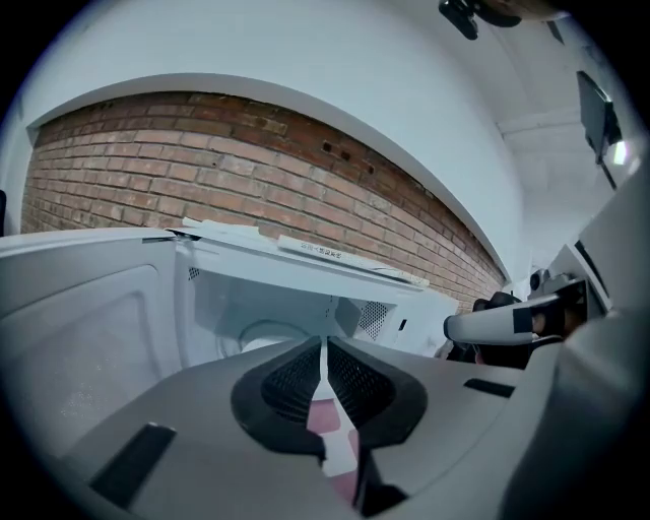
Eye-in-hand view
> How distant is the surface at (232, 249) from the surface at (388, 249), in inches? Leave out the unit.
24.6
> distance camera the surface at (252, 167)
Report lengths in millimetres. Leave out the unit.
421
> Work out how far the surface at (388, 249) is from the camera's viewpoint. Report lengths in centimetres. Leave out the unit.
64.1
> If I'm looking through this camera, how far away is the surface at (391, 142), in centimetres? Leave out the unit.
41.8
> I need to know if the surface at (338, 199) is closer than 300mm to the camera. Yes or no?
No.
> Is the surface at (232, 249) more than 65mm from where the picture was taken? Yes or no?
Yes.
